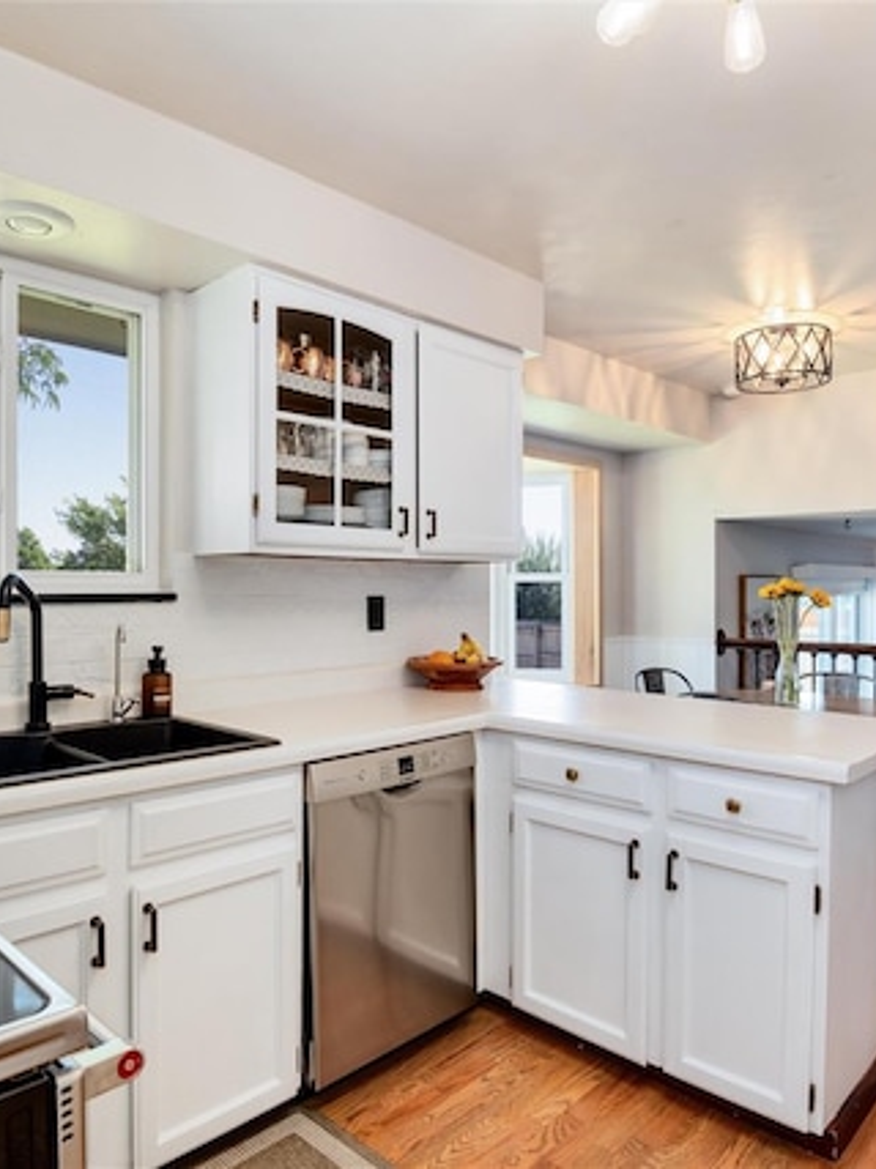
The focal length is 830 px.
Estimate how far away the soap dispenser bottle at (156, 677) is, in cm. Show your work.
Edges: (156, 645), (156, 718)
Real size ≈ 20.2 cm
Apparent size = 718 - 645 = 73 px
Distance = focal length * real size / apparent size = 830 * 20.2 / 73 = 229.7 cm
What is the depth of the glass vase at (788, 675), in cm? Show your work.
Edges: (789, 646), (786, 705)
Real size ≈ 24.2 cm
Apparent size = sqrt((789 - 786)^2 + (705 - 646)^2) = 59 px
Distance = focal length * real size / apparent size = 830 * 24.2 / 59 = 340.4 cm
